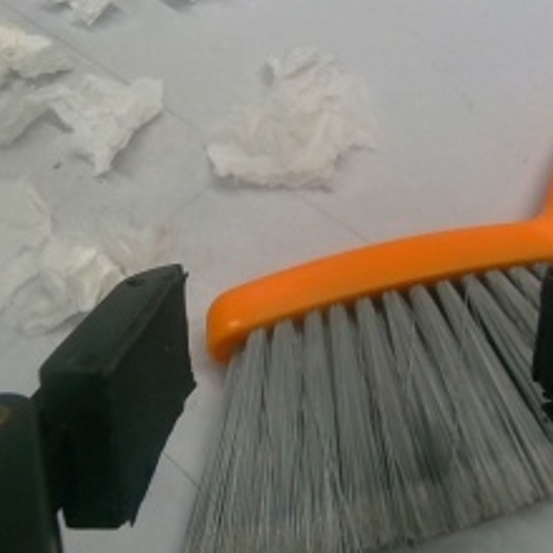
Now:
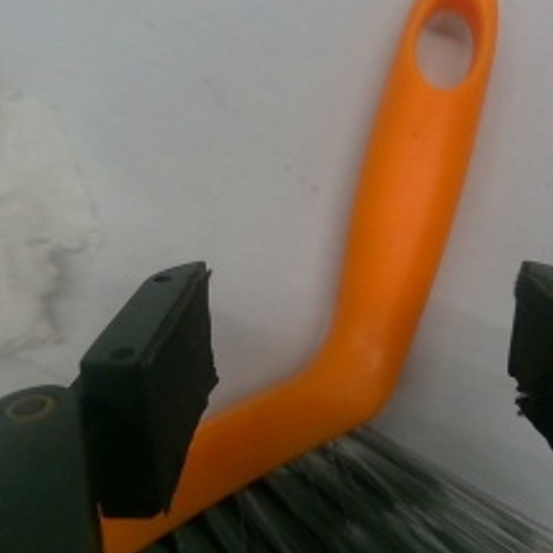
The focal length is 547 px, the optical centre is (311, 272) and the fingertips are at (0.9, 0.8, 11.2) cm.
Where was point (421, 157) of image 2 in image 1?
out of view
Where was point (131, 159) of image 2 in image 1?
[406, 117]
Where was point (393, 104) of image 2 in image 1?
out of view
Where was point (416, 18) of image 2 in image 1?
out of view
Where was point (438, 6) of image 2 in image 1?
out of view
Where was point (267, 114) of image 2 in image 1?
[500, 117]
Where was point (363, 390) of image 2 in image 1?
out of view
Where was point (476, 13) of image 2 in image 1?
out of view
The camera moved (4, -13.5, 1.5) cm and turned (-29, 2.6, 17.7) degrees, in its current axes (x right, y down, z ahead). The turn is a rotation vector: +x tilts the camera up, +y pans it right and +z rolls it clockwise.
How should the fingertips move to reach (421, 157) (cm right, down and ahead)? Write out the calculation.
Match in image 1: out of view, so can't triangulate
Depth by eye ≈ 12.5 cm
Right of the camera = (x − centre x) × depth / focal length = (421 − 311) × 12.5 / 547 = 2.5 cm
Down from the camera = (y − centre y) × depth / focal length = (157 − 272) × 12.5 / 547 = -2.6 cm
Offset = (right, down, depth) − fingertips = (2.5, -2.6, 12.5) − (0.9, 0.8, 11.2) = (1.6, -3.4, 1.3) cm
Between the fingers? no
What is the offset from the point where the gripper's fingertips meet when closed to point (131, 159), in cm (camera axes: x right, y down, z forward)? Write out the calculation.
Match in image 1: (406, 117)
Lens distortion: small
Corrected for the turn = (406, 117) rotated by (29, -2.6, -17.7) degrees = (287, -294)
Disparity in y = -294 − 159 = -453 px
Pixels from centre = -294 − 272 = -566 px
Depth = (focal length × move down − pixels from centre × move ahead) / disparity = (547 × (-13.5) − (-566) × 1.5) / (-453) = (-7384.5 − (-849)) / (-453) = -6535.5 / (-453) = 14.4 cm
Right of the camera = (x − centre x) × depth / focal length = (131 − 311) × 14.4 / 547 = -4.7 cm
Down from the camera = (y − centre y) × depth / focal length = (159 − 272) × 14.4 / 547 = -3.0 cm
Offset = (right, down, depth) − fingertips = (-4.7, -3.0, 14.4) − (0.9, 0.8, 11.2) = (-5.6, -3.8, 3.2) cm
Between the fingers? no
